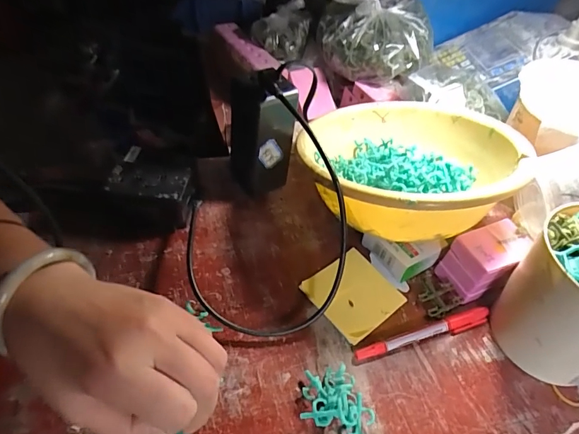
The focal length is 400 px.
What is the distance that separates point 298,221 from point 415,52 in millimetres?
294

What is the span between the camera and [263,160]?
420 millimetres

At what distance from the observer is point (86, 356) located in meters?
0.20

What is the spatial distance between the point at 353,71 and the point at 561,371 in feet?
1.40

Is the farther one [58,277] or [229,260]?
[229,260]

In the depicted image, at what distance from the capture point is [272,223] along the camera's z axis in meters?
0.44

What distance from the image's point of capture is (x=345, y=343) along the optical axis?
351mm

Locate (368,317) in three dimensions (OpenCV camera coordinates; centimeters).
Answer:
(7.3, 9.3, 36.8)

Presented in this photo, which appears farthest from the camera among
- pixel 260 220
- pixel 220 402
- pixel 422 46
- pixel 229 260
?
pixel 422 46

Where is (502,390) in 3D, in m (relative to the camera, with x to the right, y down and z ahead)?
(0.181, 0.148, 0.339)

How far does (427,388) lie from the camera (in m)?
0.33

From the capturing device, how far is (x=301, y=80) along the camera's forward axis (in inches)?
23.46

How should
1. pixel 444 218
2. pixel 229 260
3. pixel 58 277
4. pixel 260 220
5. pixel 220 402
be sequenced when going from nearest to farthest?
pixel 58 277, pixel 220 402, pixel 444 218, pixel 229 260, pixel 260 220

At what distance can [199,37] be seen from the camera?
0.81m

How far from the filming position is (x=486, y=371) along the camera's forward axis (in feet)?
1.15

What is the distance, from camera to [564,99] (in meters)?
0.42

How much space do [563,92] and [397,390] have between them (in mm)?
355

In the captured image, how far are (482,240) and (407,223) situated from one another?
0.08m

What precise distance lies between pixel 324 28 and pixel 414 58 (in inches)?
5.52

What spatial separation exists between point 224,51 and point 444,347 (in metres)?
0.56

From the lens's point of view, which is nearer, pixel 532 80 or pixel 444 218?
pixel 444 218

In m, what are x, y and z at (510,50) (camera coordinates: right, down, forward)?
(0.319, -0.241, 0.574)
